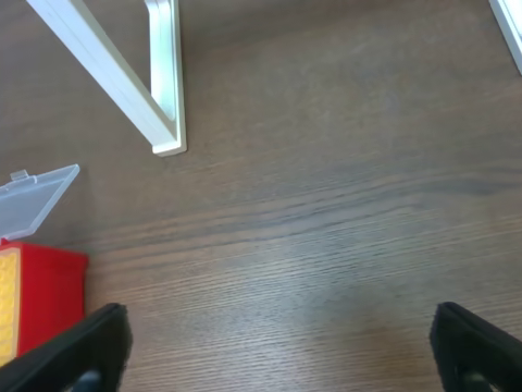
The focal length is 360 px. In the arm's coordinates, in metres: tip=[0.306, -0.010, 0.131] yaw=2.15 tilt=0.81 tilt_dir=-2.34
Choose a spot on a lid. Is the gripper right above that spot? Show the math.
Lid: pixel (4, 207)
Where the gripper would land: (330, 308)
Gap right in the picture ≈ -0.292 m
Gap up in the picture ≈ 0.080 m
Picture right, in the arm's axes = (cos(yaw), sin(yaw)) = (cos(2.15), sin(2.15)) = (-0.547, 0.837)
Picture up, in the arm's axes = (-sin(yaw), cos(yaw)) = (-0.837, -0.547)
Move = gap right × picture right + gap up × picture up = -0.292 × (-0.547, 0.837) + 0.080 × (-0.837, -0.547) = (0.093, -0.288) m
Goal = tip + move = (0.306, -0.010) + (0.093, -0.288) = (0.399, -0.298) m
Distance to move = √(0.093² + (-0.288)²) = 0.303 m
Lined up (within 0.02 m)? 0.303 ≥ 0.02, so no
